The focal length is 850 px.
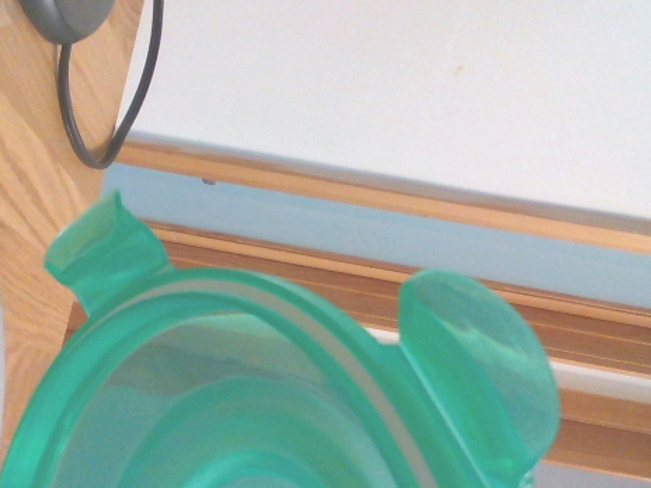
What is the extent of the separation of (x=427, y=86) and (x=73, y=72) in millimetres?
379

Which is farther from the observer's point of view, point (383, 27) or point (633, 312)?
point (633, 312)

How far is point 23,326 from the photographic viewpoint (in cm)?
49.9

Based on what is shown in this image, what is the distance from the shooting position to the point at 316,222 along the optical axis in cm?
168.9

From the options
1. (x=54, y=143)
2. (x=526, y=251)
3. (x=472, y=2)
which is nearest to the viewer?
(x=54, y=143)

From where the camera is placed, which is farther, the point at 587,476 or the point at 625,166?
the point at 587,476

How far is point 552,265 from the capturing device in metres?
1.666

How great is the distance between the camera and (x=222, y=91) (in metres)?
0.856

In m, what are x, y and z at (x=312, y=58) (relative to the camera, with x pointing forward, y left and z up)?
(0.785, 0.012, 0.170)

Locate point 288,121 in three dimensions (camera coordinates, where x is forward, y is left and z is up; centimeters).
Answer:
(88.3, 3.9, 12.7)

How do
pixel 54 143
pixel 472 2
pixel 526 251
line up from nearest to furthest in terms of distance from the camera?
1. pixel 54 143
2. pixel 472 2
3. pixel 526 251

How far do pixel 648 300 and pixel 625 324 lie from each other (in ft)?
0.500

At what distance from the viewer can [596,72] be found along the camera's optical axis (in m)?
0.744

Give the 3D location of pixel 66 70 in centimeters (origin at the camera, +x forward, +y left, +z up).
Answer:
(47.8, 14.6, 9.8)

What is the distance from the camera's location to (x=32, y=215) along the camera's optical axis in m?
0.482

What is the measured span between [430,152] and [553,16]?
22.6 centimetres

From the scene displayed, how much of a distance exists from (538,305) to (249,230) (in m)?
0.640

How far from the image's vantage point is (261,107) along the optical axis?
2.856 ft

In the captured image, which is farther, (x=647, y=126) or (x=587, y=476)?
(x=587, y=476)

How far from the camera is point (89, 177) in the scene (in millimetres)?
574

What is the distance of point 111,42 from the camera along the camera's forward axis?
1.868ft

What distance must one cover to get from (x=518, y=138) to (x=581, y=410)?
1352 mm

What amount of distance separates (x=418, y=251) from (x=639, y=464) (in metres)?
0.803
